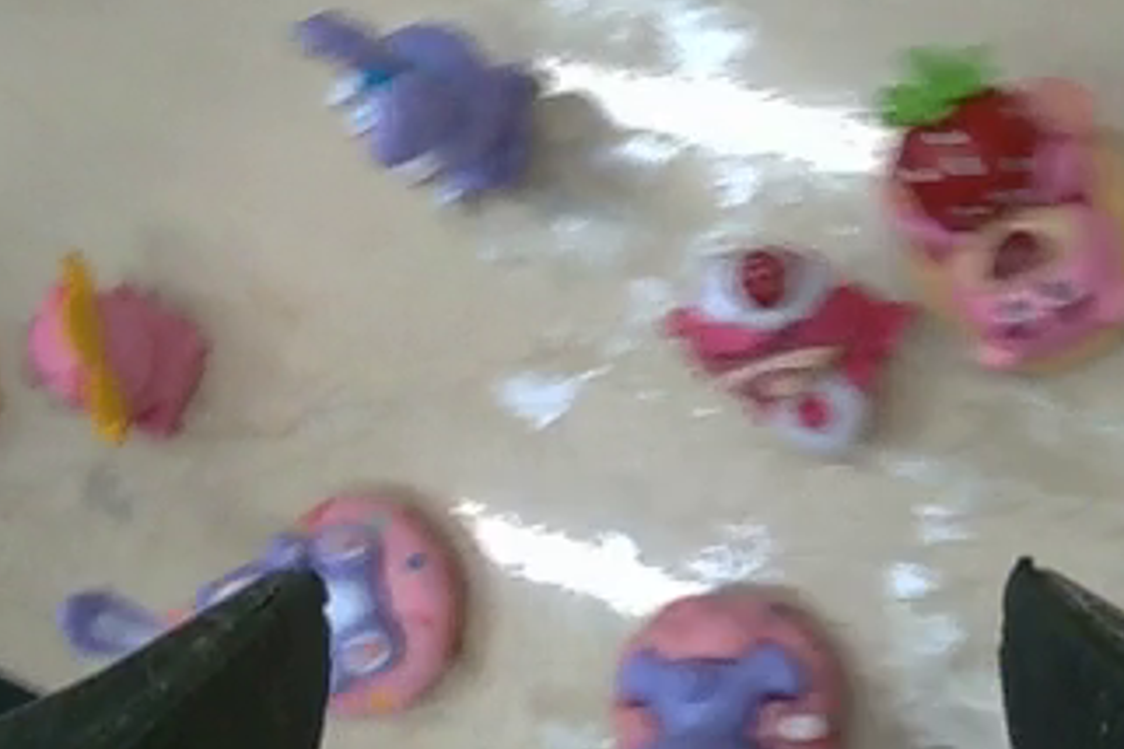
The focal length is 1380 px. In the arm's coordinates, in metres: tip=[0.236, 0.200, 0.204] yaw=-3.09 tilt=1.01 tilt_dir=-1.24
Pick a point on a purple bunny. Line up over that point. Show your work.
Purple bunny: at (439, 113)
Where the gripper would land: (1001, 560)
Error right in the picture ≈ -0.114 m
Error up in the picture ≈ 0.103 m
Picture right, in the arm's axes = (cos(yaw), sin(yaw)) = (cos(-3.09), sin(-3.09)) = (-0.999, -0.052)
Picture up, in the arm's axes = (-sin(yaw), cos(yaw)) = (0.052, -0.999)
Move = error right × picture right + error up × picture up = -0.114 × (-0.999, -0.052) + 0.103 × (0.052, -0.999) = (0.119, -0.097) m
New position = tip + move = (0.236, 0.200) + (0.119, -0.097) = (0.355, 0.103) m
Distance to move = √(0.119² + (-0.097)²) = 0.154 m
Already lined up (within 0.02 m)? 0.154 ≥ 0.02, so no
